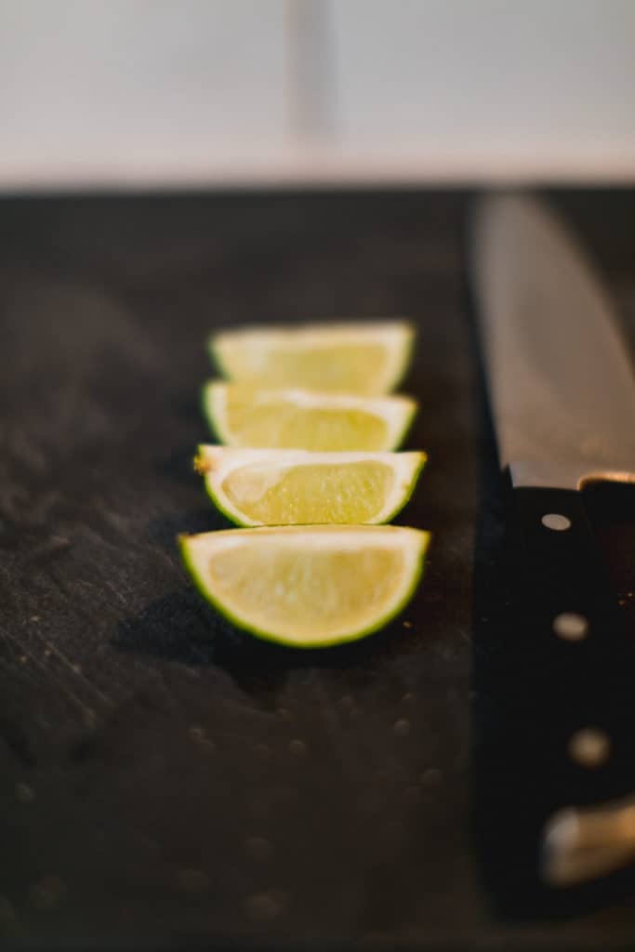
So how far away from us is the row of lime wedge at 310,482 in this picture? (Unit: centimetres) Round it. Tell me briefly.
31 centimetres, roughly.
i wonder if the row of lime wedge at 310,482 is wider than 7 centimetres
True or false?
False.
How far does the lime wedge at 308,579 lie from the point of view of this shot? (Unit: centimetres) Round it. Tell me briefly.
Around 28 centimetres.
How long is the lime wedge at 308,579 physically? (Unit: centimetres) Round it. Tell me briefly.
That's around 5 centimetres.
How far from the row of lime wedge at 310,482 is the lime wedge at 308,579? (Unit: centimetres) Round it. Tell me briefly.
Estimated: 4 centimetres.
